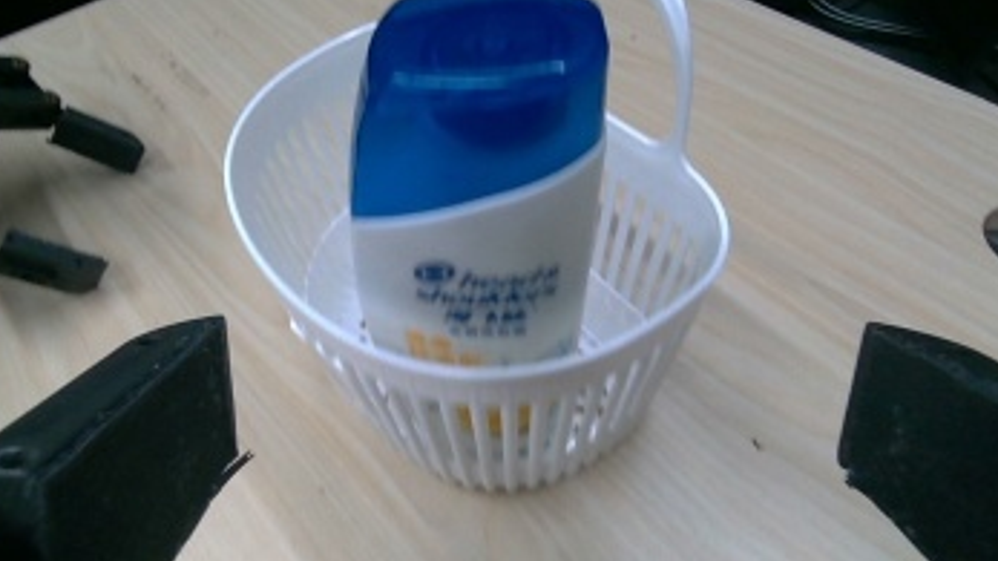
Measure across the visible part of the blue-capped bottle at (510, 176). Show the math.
Real size ≈ 6.0 cm
Opposite edges: (351, 167), (598, 181)
Apparent size = sqrt((598 - 351)^2 + (181 - 167)^2) = 247 px
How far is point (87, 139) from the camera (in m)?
0.321
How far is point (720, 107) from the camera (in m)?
0.342
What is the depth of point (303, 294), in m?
0.228
